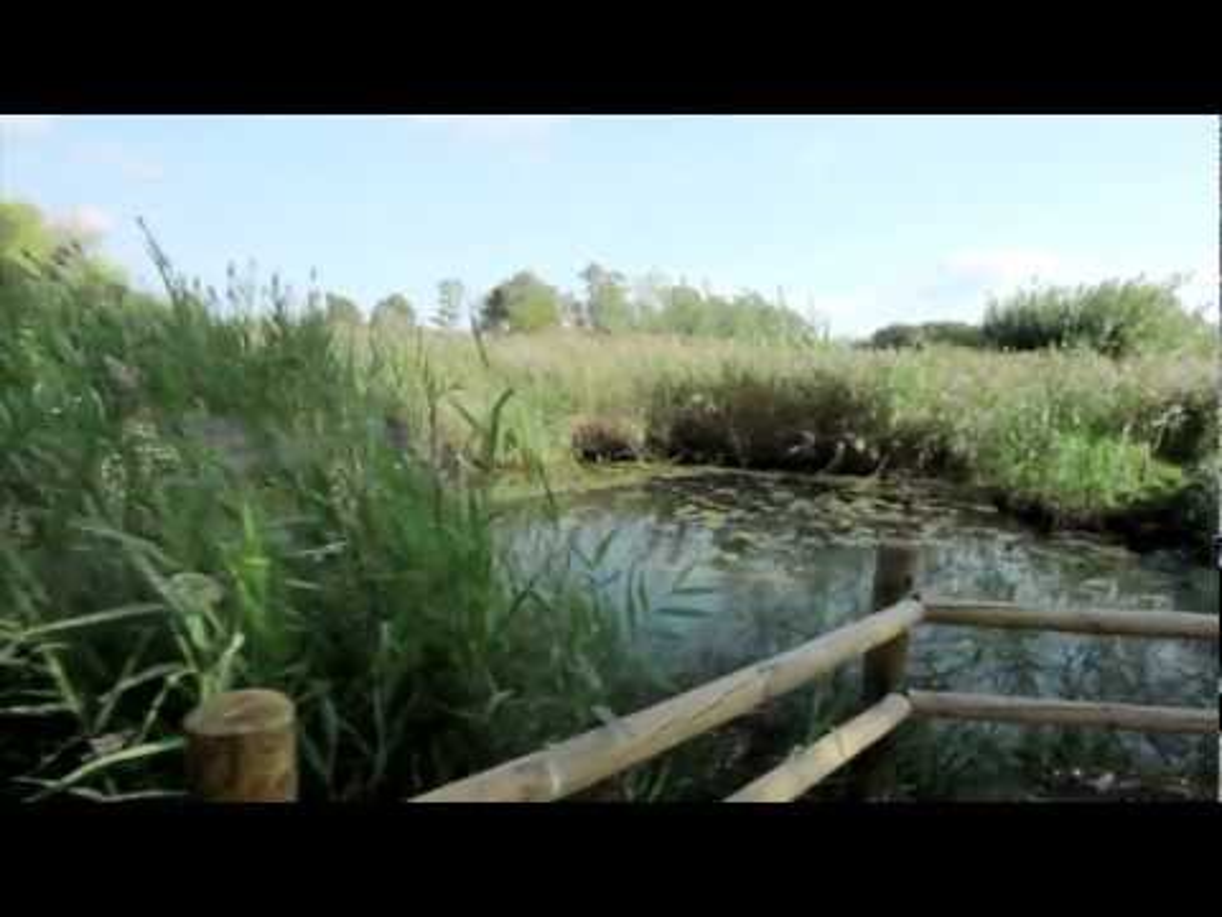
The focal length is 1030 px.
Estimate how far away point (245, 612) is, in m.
2.407
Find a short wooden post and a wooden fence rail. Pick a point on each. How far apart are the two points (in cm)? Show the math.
Short wooden post: pixel (884, 666), depth ≈ 302.3 cm
Wooden fence rail: pixel (673, 719), depth ≈ 233.4 cm
Gap in the image plane ≈ 66.0 cm
Depth gap = 302.3 - 233.4 = 68.9 cm
Straight-line distance = √(gap in the image plane² + depth gap²) = √(66.0² + 68.9²) = 95.4 cm
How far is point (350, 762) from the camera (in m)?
2.517
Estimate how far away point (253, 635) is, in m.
2.422
